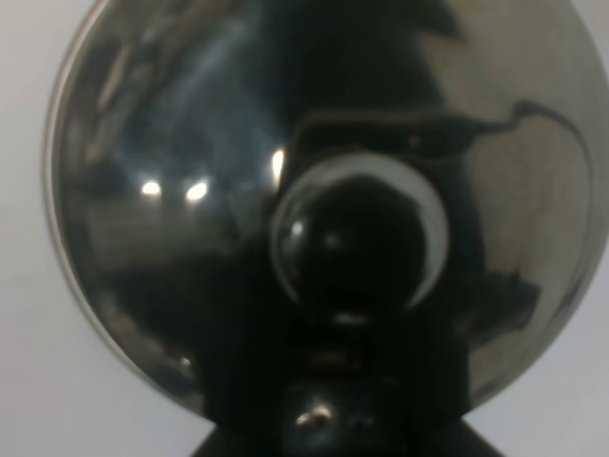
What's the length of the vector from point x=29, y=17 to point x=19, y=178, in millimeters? About 49 mm
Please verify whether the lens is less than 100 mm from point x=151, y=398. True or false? False
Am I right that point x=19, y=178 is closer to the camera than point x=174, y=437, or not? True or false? True
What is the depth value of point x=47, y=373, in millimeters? About 203 mm
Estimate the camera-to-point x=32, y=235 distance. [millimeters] About 189 mm
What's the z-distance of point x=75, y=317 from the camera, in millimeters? About 202 mm
